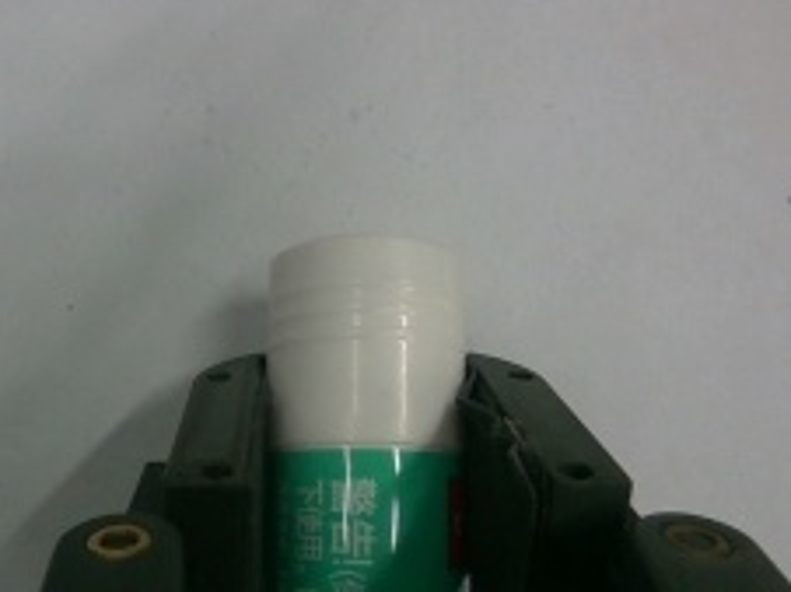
The estimated width of the white cap at pixel 365,288 is 0.021 metres.
The range from the camera to the white cap at pixel 365,288 is 0.078 metres.
